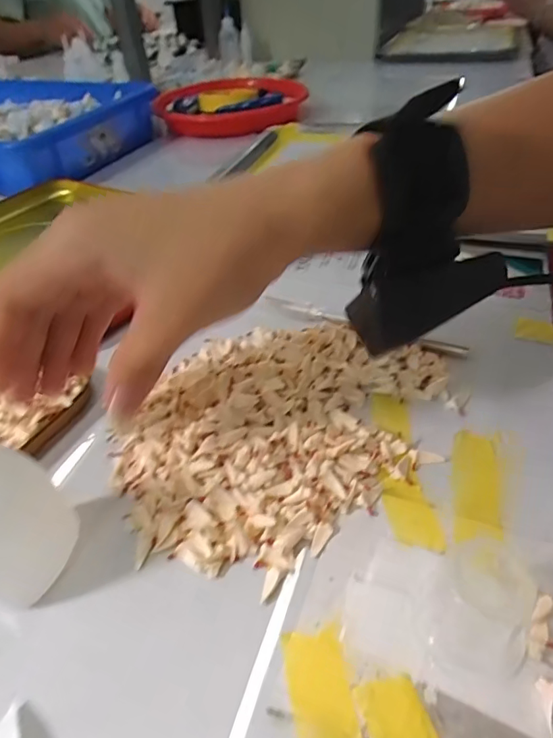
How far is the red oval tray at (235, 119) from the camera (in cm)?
69.7
